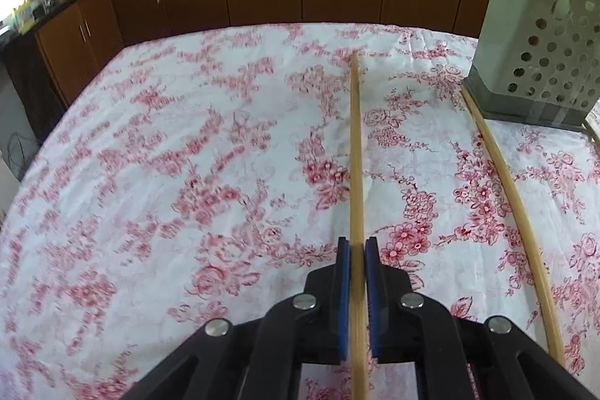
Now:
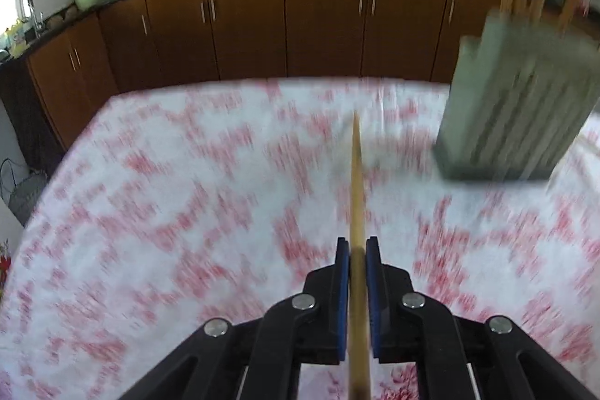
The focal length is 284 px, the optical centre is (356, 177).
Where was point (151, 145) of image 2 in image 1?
[164, 81]
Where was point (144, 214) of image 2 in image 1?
[150, 144]
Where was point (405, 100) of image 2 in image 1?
[433, 42]
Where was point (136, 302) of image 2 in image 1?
[130, 235]
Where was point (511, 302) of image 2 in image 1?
[556, 242]
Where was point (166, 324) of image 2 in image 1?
[163, 258]
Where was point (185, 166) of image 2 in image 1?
[200, 96]
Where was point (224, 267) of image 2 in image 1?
[236, 190]
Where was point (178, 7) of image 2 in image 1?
out of view
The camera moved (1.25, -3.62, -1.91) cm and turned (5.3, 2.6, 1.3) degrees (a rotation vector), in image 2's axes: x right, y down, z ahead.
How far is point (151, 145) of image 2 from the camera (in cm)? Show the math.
Same point in image 1: (164, 81)
Lens distortion: too large to triangulate
Depth by eye ≈ 24.1 cm
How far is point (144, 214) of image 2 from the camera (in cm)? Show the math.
Same point in image 1: (150, 144)
Lens distortion: too large to triangulate
Depth by eye ≈ 18.4 cm
